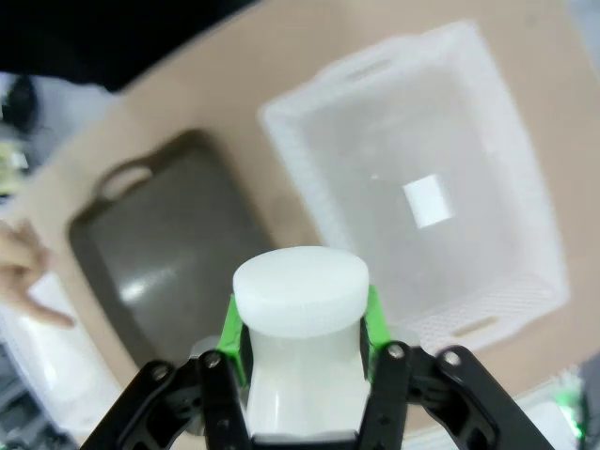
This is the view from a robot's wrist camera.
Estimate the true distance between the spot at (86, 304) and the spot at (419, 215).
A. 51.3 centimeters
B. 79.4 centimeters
A

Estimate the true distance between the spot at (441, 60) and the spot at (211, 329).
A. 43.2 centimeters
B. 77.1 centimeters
A

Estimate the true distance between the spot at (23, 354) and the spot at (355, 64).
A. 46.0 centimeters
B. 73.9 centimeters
B

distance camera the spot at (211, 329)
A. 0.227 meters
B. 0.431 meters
B

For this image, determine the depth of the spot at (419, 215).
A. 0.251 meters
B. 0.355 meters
B

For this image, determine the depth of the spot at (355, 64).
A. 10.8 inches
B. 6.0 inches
A

